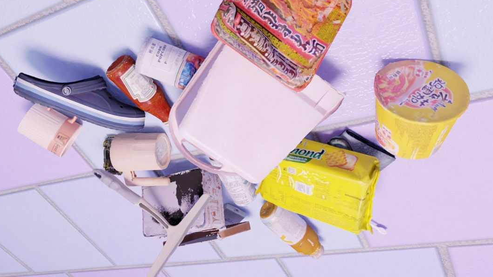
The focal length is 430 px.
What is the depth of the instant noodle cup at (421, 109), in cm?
68.3
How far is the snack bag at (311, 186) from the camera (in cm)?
82.0
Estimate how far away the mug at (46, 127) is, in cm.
93.4
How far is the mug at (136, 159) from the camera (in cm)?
92.5
